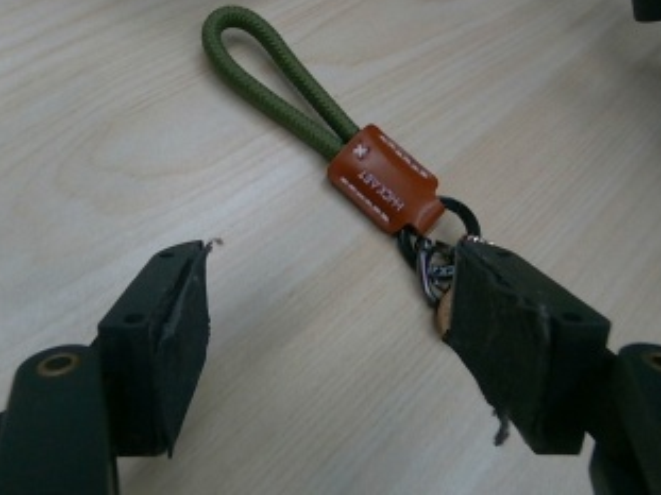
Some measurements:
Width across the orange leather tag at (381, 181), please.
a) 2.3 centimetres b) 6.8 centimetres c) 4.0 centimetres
a)
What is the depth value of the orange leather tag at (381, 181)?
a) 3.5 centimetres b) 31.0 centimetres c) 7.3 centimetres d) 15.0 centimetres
d)
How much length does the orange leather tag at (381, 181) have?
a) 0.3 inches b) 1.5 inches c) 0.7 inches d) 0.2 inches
b)
